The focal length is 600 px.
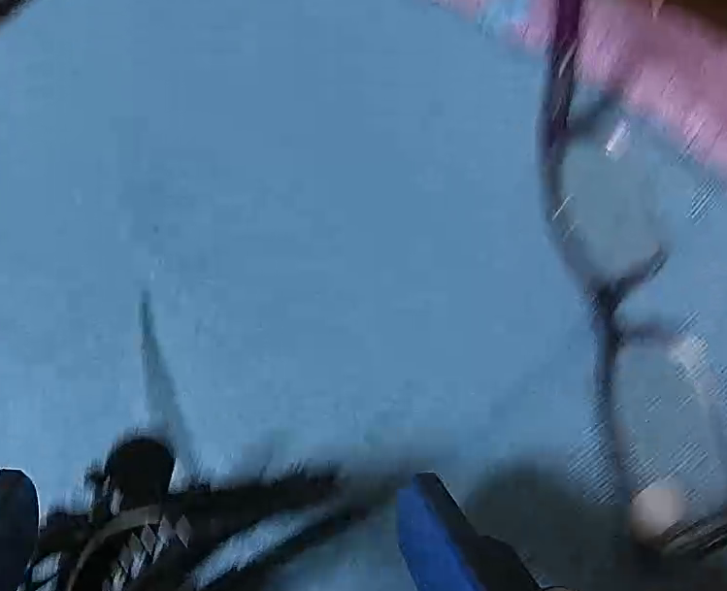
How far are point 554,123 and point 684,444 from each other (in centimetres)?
10.8

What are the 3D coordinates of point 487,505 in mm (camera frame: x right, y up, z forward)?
(33, -52, 143)

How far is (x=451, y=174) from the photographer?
0.20m

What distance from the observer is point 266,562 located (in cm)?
14.9

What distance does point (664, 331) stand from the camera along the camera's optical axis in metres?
0.15

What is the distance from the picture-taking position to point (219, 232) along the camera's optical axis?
0.22 metres

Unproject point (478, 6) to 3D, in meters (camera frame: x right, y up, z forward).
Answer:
(0.055, 0.122, 0.233)

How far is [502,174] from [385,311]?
0.06 m

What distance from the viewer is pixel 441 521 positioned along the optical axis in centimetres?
9.8

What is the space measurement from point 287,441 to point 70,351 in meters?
0.10

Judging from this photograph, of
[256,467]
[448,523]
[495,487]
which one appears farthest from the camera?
[256,467]

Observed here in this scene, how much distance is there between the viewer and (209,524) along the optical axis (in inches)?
5.17

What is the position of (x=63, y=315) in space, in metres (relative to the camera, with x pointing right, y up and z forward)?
(-0.122, -0.008, 0.222)

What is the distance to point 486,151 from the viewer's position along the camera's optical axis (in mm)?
202

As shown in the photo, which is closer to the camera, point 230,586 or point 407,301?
point 230,586

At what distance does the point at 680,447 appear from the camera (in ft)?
0.44

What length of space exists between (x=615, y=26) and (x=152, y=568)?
248 mm

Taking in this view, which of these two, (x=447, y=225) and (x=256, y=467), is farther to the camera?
(x=447, y=225)

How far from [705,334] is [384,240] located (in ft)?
0.35

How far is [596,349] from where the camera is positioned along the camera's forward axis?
15.6 cm

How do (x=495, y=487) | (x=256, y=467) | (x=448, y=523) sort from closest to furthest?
(x=448, y=523), (x=495, y=487), (x=256, y=467)

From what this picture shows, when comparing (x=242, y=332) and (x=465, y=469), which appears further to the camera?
(x=242, y=332)

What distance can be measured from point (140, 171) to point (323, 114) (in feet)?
0.29
